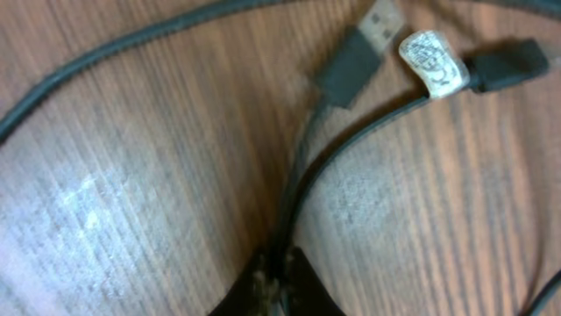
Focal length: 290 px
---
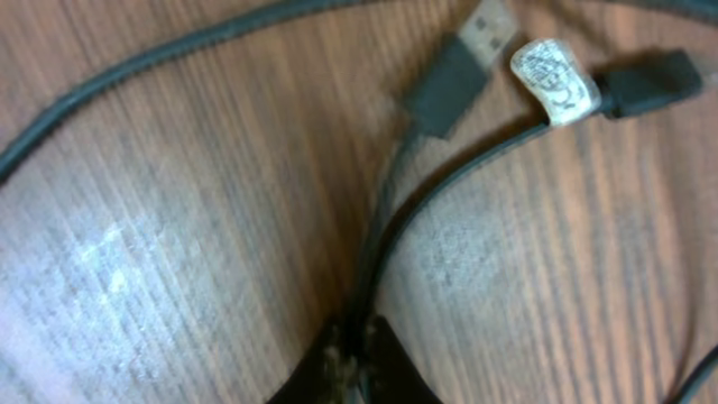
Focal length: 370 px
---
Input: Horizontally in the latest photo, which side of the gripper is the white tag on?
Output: right
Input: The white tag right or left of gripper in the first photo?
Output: right
